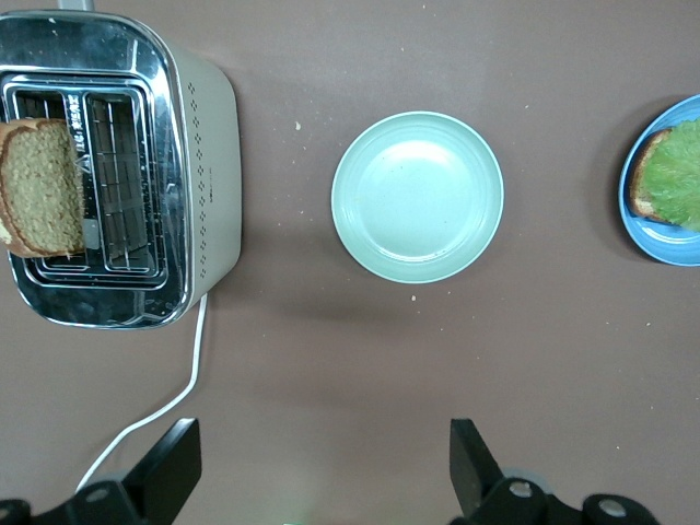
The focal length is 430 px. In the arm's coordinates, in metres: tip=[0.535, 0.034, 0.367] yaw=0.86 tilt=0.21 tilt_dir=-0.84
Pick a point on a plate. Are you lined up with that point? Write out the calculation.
Plate: pixel (417, 197)
Spot straight below the gripper: (352, 231)
Offset right in the image: about 0.077 m
Offset up in the image: about 0.037 m
Image right, in the arm's axes = (cos(yaw), sin(yaw)) = (cos(0.86), sin(0.86)) = (0.652, 0.758)
Image up, in the arm's axes = (-sin(yaw), cos(yaw)) = (-0.758, 0.652)
Move = offset right * image right + offset up * image up = 0.077 * (0.652, 0.758) + 0.037 * (-0.758, 0.652) = (0.022, 0.082) m
Target = tip + move = (0.535, 0.034) + (0.022, 0.082) = (0.557, 0.116) m
Length of the move = sqrt(0.022^2 + 0.082^2) = 0.085 m
Lined up (within 0.02 m)? 0.085 >= 0.02, so no
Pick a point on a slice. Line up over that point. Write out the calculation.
Slice: pixel (39, 175)
Spot straight below the gripper: (352, 231)
Offset right in the image: about -0.230 m
Offset up in the image: about 0.085 m
Image right, in the arm's axes = (cos(yaw), sin(yaw)) = (cos(0.86), sin(0.86)) = (0.652, 0.758)
Image up, in the arm's axes = (-sin(yaw), cos(yaw)) = (-0.758, 0.652)
Move = offset right * image right + offset up * image up = -0.230 * (0.652, 0.758) + 0.085 * (-0.758, 0.652) = (-0.214, -0.119) m
Target = tip + move = (0.535, 0.034) + (-0.214, -0.119) = (0.321, -0.085) m
Length of the move = sqrt((-0.214)^2 + (-0.119)^2) = 0.245 m
Already lined up (within 0.02 m)? 0.245 >= 0.02, so no
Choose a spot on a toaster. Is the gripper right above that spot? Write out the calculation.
Toaster: pixel (147, 108)
Spot straight below the gripper: (352, 231)
Offset right in the image: about -0.147 m
Offset up in the image: about 0.132 m
Image right, in the arm's axes = (cos(yaw), sin(yaw)) = (cos(0.86), sin(0.86)) = (0.652, 0.758)
Image up, in the arm's axes = (-sin(yaw), cos(yaw)) = (-0.758, 0.652)
Move = offset right * image right + offset up * image up = -0.147 * (0.652, 0.758) + 0.132 * (-0.758, 0.652) = (-0.196, -0.025) m
Target = tip + move = (0.535, 0.034) + (-0.196, -0.025) = (0.339, 0.009) m
Length of the move = sqrt((-0.196)^2 + (-0.025)^2) = 0.198 m
Lined up (within 0.02 m)? 0.198 >= 0.02, so no
